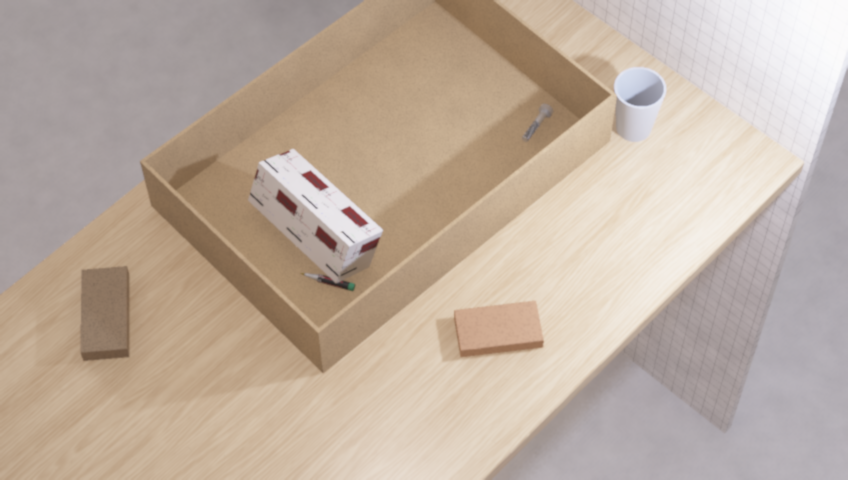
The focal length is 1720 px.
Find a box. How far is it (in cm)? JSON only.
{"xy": [105, 313], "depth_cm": 251.3}
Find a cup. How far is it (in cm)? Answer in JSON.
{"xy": [638, 102], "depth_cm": 270.7}
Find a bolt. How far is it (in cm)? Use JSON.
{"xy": [537, 122], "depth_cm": 270.2}
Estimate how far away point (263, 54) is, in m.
4.005
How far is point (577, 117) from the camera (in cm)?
272.7
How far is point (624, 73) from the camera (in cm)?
264.8
